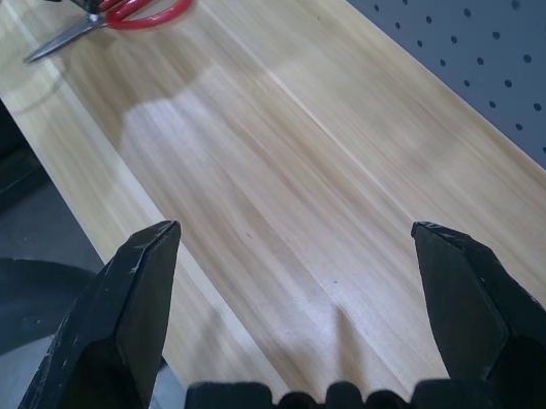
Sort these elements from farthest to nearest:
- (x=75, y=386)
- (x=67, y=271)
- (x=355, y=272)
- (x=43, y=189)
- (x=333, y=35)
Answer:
(x=43, y=189), (x=67, y=271), (x=333, y=35), (x=355, y=272), (x=75, y=386)

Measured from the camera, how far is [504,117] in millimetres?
291

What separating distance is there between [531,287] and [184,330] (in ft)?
0.744

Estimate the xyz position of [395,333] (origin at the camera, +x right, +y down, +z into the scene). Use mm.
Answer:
(78, 82, 259)

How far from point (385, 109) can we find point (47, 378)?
0.983ft

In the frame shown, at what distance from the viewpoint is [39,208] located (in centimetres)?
95.7

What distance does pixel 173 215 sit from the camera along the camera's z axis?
29.6 centimetres

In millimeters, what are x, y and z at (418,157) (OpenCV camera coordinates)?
(107, -35, 302)

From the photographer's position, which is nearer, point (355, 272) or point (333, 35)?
point (355, 272)

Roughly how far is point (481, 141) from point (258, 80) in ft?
0.585

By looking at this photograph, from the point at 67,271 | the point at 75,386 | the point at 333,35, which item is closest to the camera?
the point at 75,386

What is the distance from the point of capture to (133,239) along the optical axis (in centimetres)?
10.5

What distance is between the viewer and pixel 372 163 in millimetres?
303

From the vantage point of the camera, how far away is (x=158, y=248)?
4.12 inches

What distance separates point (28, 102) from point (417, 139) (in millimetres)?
318

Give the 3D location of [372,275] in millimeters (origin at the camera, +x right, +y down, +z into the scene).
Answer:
(66, 48, 273)

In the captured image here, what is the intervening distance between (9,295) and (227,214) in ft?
0.783

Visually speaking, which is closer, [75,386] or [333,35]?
[75,386]

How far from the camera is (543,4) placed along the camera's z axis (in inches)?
8.78

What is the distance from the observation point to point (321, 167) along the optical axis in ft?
0.999

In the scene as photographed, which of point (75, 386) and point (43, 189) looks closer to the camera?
point (75, 386)

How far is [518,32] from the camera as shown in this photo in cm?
24.3

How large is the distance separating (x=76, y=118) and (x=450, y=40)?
0.292m
